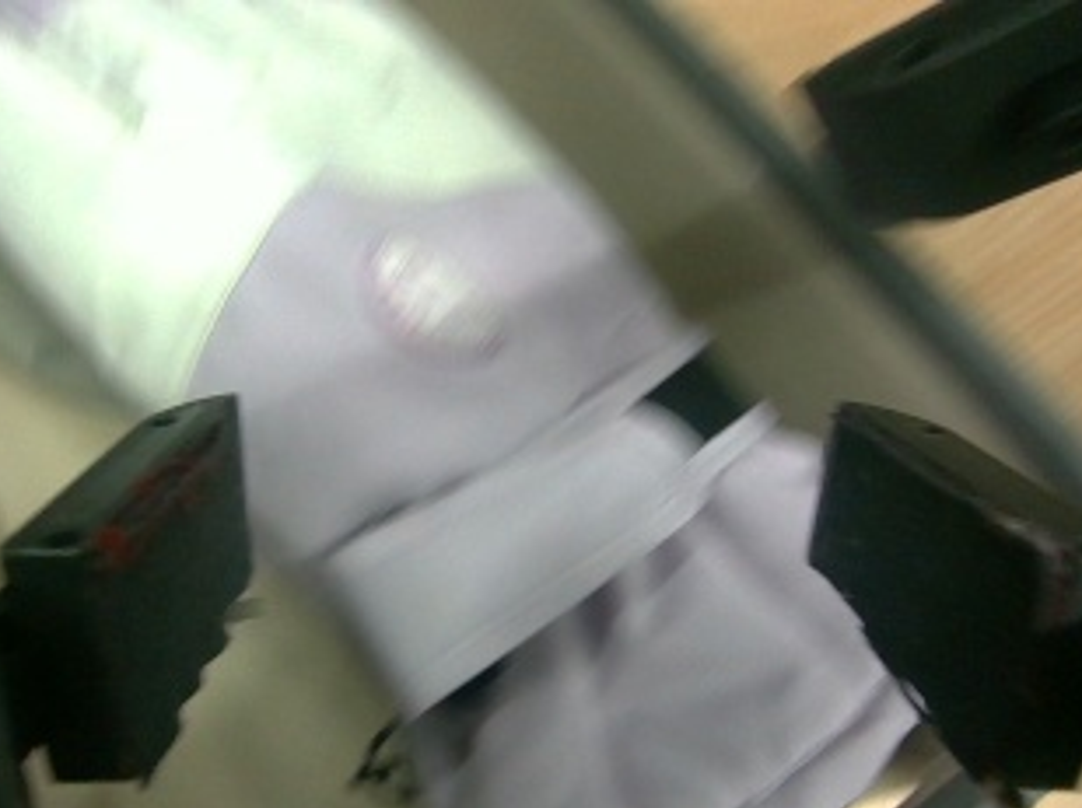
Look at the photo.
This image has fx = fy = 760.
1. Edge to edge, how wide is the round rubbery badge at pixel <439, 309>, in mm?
28 mm
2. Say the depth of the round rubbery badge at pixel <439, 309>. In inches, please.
5.6 in
